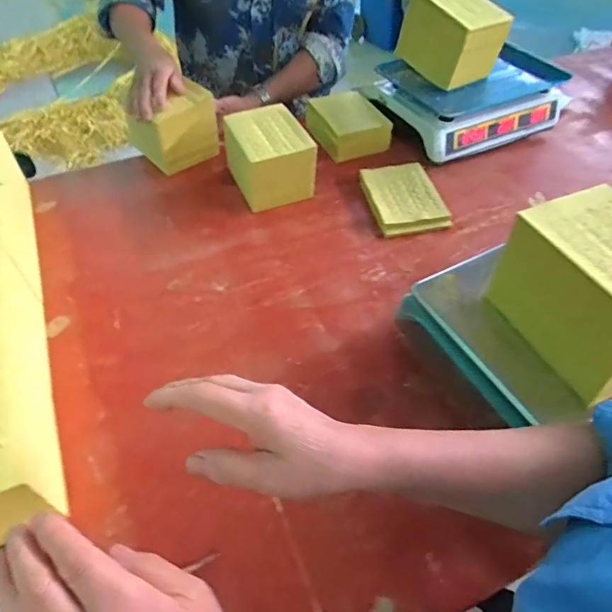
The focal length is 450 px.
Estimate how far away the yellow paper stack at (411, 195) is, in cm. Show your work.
Edge pixels: (360, 170), (451, 225)
Real size ≈ 19.3 cm
Size in the image = √((451 - 360)² + (225 - 170)²) = 106 px
Distance = focal length × real size / size in the image = 450 × 19.3 / 106 = 81.9 cm
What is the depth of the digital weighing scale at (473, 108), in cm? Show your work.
Edge pixels: (368, 99), (566, 71)
Real size ≈ 43.6 cm
Size in the image = √((566 - 368)² + (99 - 71)²) = 200 px
Distance = focal length × real size / size in the image = 450 × 43.6 / 200 = 98.1 cm
